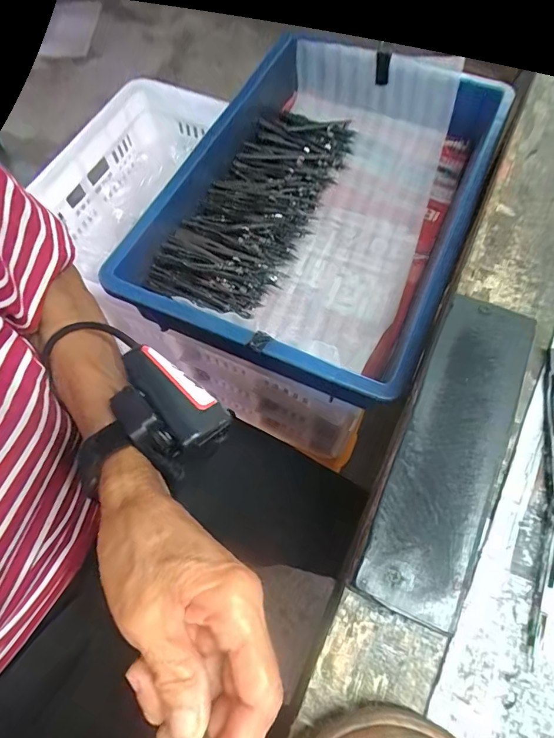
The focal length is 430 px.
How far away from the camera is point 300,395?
49.8 centimetres

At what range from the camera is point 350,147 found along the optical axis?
51.4 centimetres

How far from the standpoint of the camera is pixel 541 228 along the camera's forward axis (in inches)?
13.87

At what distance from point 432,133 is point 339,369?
12.78 inches

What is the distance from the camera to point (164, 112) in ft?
2.040

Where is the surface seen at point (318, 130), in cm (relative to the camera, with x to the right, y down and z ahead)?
(4.9, -28.5, 51.9)

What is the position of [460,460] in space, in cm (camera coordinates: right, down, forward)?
(11.2, 5.6, 26.5)

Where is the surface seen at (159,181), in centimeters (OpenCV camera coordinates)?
(-16.8, -26.8, 62.1)

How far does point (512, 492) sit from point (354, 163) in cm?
42.4

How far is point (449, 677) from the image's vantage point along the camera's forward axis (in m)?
0.230

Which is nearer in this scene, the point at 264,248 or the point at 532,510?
the point at 532,510

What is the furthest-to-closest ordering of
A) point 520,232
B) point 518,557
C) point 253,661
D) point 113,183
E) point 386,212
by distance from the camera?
point 113,183 > point 386,212 > point 520,232 > point 518,557 > point 253,661

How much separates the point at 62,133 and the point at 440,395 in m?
1.430

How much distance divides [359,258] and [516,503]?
296 mm

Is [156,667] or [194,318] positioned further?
[194,318]

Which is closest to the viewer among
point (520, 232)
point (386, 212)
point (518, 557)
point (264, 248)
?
point (518, 557)

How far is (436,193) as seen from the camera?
19.48 inches

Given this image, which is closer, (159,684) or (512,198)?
(159,684)

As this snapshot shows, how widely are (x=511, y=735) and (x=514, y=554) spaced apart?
0.087m

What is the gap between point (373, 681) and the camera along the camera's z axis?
23.0 centimetres

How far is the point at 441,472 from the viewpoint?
0.865 feet

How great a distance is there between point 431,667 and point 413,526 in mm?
72

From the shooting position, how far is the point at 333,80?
527mm
